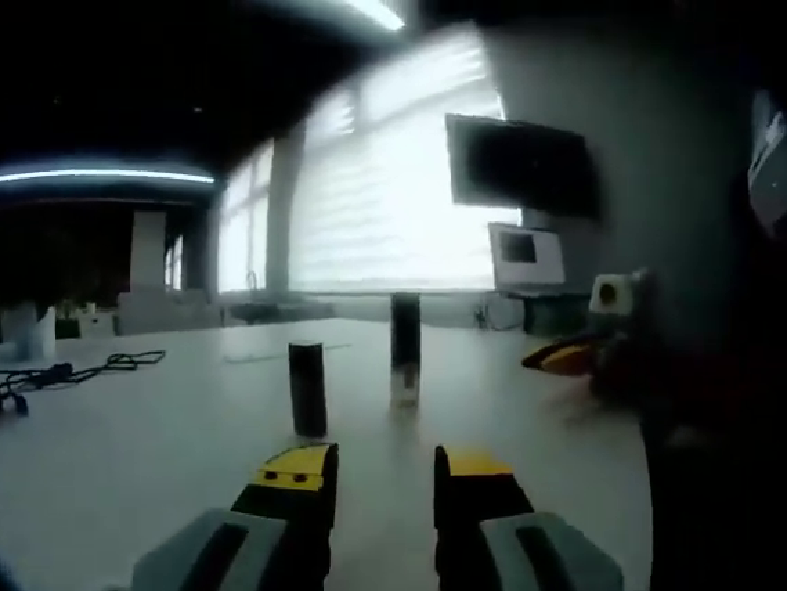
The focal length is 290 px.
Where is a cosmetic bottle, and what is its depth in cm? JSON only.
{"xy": [404, 349], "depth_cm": 30.3}
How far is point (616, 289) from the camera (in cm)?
25.5
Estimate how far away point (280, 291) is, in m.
2.59
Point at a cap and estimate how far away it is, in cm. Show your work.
Pixel: (307, 388)
Opposite edges: (291, 392), (324, 390)
Span in pixels = √((324 − 291)² + (392 − 390)²) = 33 px
True span ≈ 2.8 cm
Distance = focal length × true span / span in pixels = 290 × 2.8 / 33 = 24.6 cm
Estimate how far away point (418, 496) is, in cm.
15.5
